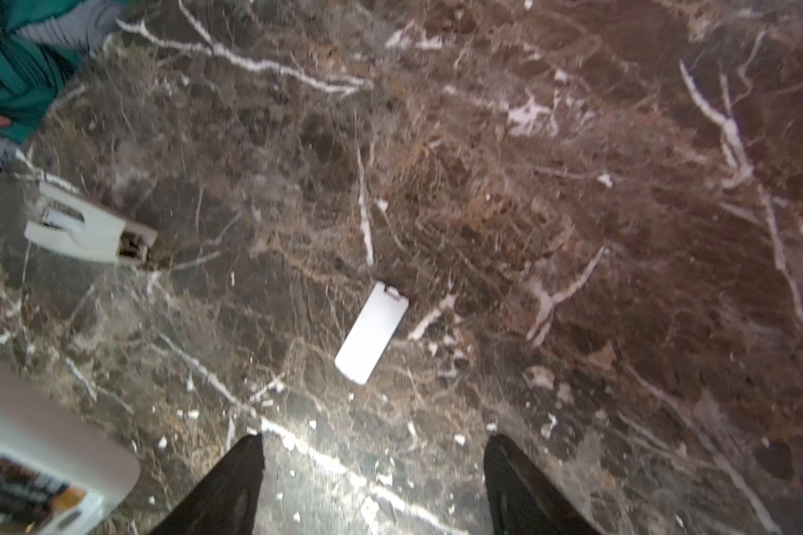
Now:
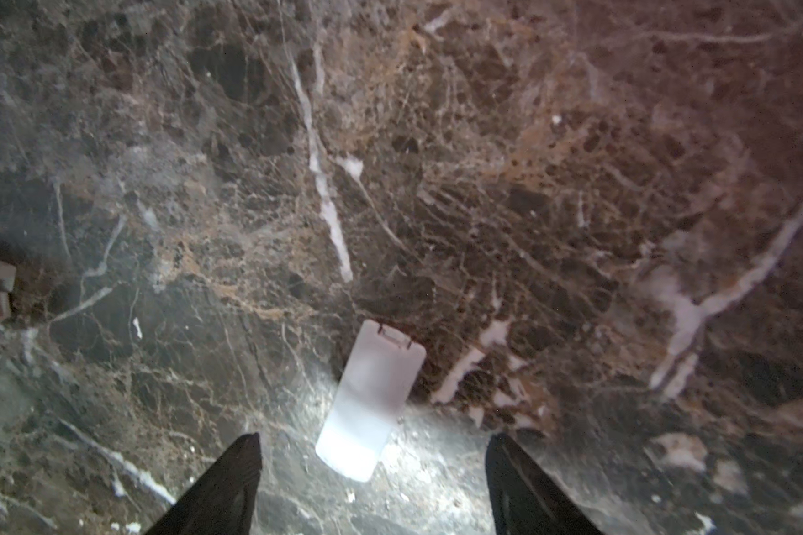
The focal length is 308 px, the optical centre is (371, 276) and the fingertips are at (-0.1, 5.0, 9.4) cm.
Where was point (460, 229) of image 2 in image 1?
[435, 244]
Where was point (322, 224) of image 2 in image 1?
[360, 231]
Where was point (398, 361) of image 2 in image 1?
[392, 307]
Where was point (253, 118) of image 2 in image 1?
[331, 172]
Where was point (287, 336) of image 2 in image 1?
[328, 292]
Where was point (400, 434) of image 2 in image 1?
[387, 357]
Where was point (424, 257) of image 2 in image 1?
[414, 256]
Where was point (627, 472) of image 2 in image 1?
[513, 388]
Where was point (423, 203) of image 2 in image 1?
[417, 228]
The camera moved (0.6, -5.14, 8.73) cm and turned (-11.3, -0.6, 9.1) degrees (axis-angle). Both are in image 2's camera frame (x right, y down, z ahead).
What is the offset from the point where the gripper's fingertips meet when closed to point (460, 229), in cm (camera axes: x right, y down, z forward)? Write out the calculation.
In image 1: (435, 244)
Lens distortion: small
With the camera's turn undone = (435, 244) rotated by (11.3, 0.6, -9.1) degrees = (430, 170)
Parallax in y = 170 − 229 = -59 px
Pixels from centre = 170 − 276 = -106 px
Depth = (focal length × move down − pixels from centre × move ahead) / parallax = (308 × (-5.14) − (-106) × 8.73) / (-59) = (-1583.12 − (-925.38)) / (-59) = -657.74 / (-59) = 11.1 cm
Right of the camera = (x − centre x) × depth / focal length = (460 − 371) × 11.1 / 308 = 3.2 cm
Down from the camera = (y − centre y) × depth / focal length = (229 − 276) × 11.1 / 308 = -1.7 cm
Offset = (right, down, depth) − fingertips = (3.2, -1.7, 11.1) − (-0.1, 5.0, 9.4) = (3.3, -6.7, 1.7) cm
If I closed now, would that point be between the fingertips? no
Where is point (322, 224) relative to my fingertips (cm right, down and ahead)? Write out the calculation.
In image 1: (360, 231)
Lens distortion: small
With the camera's turn undone = (360, 231) rotated by (11.3, 0.6, -9.1) degrees = (350, 169)
Parallax in y = 169 − 224 = -55 px
Pixels from centre = 169 − 276 = -107 px
Depth = (focal length × move down − pixels from centre × move ahead) / parallax = (308 × (-5.14) − (-107) × 8.73) / (-55) = (-1583.12 − (-934.11)) / (-55) = -649.01 / (-55) = 11.8 cm
Right of the camera = (x − centre x) × depth / focal length = (322 − 371) × 11.8 / 308 = -1.9 cm
Down from the camera = (y − centre y) × depth / focal length = (224 − 276) × 11.8 / 308 = -2.0 cm
Offset = (right, down, depth) − fingertips = (-1.9, -2.0, 11.8) − (-0.1, 5.0, 9.4) = (-1.8, -7.0, 2.4) cm
If I closed now, would that point be between the fingertips? no
